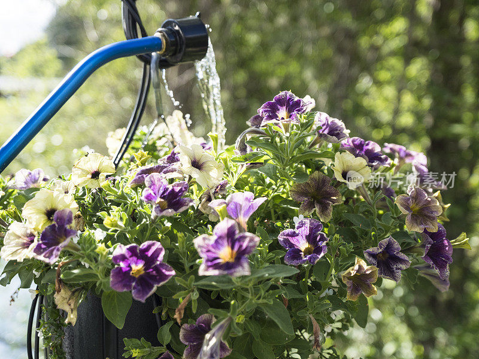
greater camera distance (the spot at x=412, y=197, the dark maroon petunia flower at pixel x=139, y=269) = The spot at x=412, y=197.
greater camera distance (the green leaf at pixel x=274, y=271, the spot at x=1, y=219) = The spot at x=1, y=219.
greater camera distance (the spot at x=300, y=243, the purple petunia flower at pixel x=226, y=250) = The spot at x=300, y=243.
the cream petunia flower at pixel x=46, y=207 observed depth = 686 mm.
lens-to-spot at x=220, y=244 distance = 620 mm.
